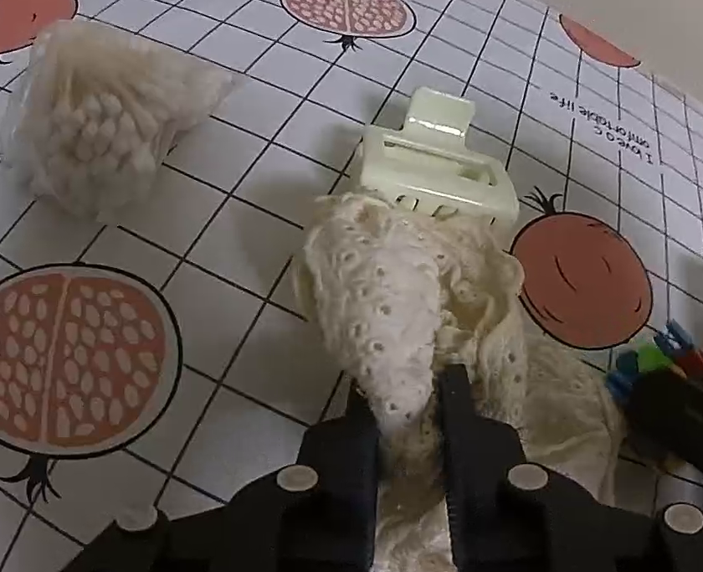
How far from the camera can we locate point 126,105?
137 mm

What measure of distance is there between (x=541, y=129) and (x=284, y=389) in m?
0.172

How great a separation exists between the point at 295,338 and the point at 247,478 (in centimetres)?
4.3

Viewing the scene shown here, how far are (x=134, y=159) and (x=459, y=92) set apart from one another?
15.2cm

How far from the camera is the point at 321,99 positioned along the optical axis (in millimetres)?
200

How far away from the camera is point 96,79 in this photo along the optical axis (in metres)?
0.138

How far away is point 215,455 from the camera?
0.419 ft

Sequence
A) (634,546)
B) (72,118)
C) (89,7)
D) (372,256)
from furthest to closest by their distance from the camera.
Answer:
(89,7)
(72,118)
(372,256)
(634,546)

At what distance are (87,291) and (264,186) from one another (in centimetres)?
6.9

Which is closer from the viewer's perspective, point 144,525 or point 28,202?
point 144,525

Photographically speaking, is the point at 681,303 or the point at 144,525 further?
the point at 681,303

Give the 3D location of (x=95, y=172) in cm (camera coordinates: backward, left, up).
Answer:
(-13.4, 7.5, 3.1)

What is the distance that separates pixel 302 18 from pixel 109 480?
0.214 metres

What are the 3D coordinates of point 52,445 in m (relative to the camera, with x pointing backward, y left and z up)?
(-0.117, 0.081, -0.044)

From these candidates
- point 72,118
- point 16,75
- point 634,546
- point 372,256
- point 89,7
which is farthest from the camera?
point 89,7

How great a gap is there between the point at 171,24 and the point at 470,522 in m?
0.229

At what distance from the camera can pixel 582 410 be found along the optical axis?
12.2 cm

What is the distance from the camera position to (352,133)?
19.4 centimetres

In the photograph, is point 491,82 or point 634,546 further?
point 491,82

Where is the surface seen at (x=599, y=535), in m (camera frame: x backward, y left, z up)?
(-0.063, -0.035, -0.038)

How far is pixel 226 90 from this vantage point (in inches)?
7.54

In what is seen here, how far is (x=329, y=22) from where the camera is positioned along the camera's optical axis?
9.06 inches

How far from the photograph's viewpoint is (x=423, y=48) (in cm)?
23.5
